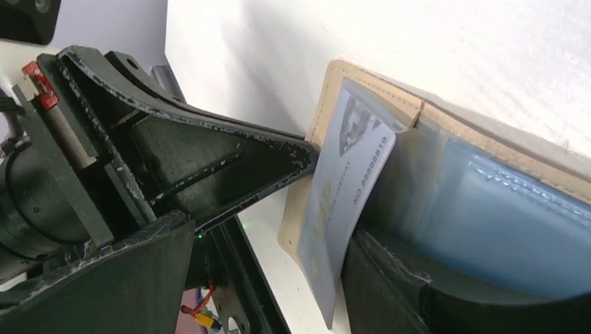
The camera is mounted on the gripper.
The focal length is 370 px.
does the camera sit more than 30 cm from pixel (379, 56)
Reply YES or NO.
NO

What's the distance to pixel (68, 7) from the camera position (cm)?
Its depth is about 41 cm.

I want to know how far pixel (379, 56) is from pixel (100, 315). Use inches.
Estimated: 5 in.

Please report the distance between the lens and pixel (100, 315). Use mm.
About 67 mm.

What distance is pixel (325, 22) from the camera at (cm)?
About 17 cm from the camera.

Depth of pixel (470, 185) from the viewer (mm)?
113 mm from the camera.

